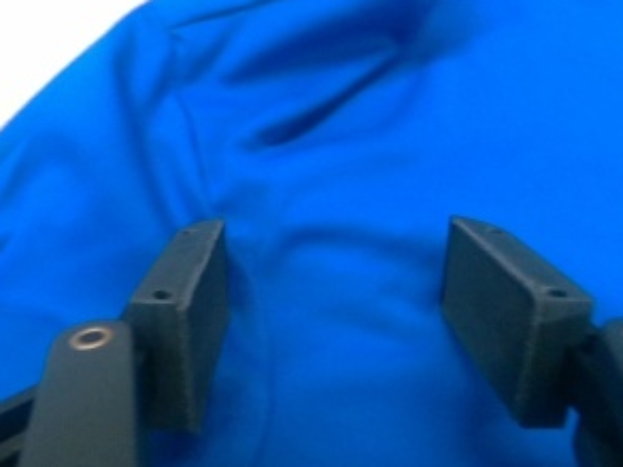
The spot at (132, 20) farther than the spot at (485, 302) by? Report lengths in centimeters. 7 centimetres
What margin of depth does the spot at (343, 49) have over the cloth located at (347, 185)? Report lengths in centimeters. 3 centimetres
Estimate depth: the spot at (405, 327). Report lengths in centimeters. 10 centimetres
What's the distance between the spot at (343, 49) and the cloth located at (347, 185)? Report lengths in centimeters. 6 centimetres
